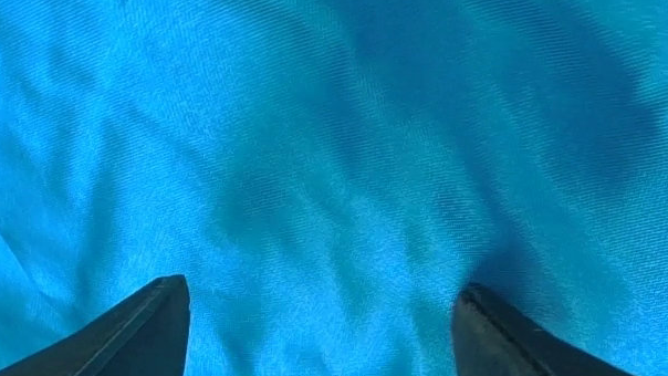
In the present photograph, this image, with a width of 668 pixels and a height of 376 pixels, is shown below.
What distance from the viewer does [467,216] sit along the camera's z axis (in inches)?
5.58

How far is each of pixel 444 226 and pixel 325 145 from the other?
29mm

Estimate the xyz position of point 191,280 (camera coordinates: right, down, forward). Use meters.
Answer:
(-0.033, 0.022, 0.167)

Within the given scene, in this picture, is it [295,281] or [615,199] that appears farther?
[295,281]

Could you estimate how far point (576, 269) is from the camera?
140 mm

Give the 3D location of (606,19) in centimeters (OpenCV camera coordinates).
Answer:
(4.5, -2.8, 11.9)

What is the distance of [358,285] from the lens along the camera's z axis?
156 millimetres

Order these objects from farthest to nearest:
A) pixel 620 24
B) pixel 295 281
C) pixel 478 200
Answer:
pixel 295 281, pixel 478 200, pixel 620 24

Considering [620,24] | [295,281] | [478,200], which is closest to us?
[620,24]

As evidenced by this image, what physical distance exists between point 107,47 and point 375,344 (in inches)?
3.41

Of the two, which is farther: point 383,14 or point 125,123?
point 125,123

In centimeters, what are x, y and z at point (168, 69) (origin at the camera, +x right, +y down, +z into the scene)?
(-3.3, -2.4, 14.4)

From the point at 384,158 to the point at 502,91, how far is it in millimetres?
26

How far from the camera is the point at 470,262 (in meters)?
0.146

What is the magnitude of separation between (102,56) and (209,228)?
43 mm

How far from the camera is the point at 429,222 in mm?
144

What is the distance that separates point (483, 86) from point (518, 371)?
52mm

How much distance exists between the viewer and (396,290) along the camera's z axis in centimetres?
15.4

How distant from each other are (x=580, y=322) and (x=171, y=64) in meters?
0.098

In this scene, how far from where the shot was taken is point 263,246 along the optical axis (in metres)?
0.157

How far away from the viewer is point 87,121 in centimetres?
15.5

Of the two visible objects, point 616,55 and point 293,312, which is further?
point 293,312

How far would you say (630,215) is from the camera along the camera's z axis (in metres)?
0.133
